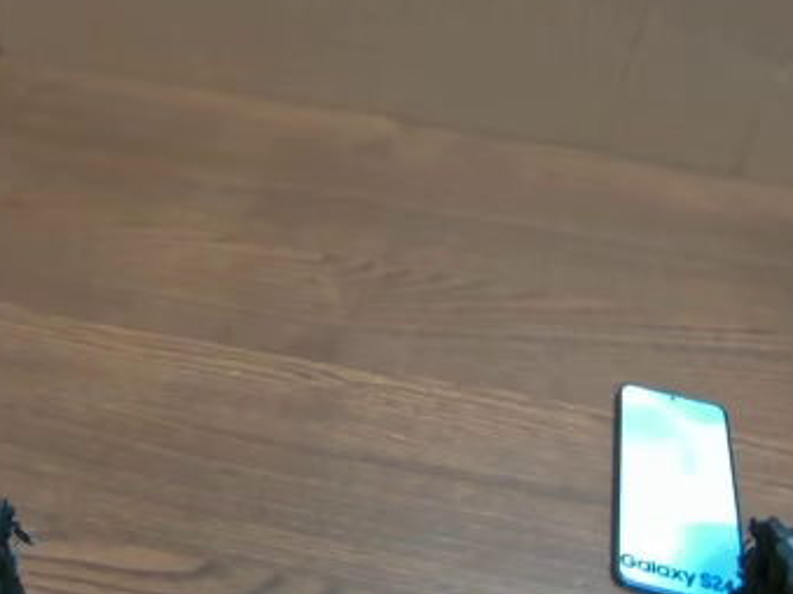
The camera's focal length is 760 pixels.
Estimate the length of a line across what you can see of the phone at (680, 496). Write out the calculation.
Actual size ≈ 8.0 cm
Edges: (616, 496), (738, 496)
Size in the image = 738 − 616 = 122 px
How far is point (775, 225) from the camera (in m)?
0.739
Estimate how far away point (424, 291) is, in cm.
60.9
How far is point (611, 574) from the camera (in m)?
0.436
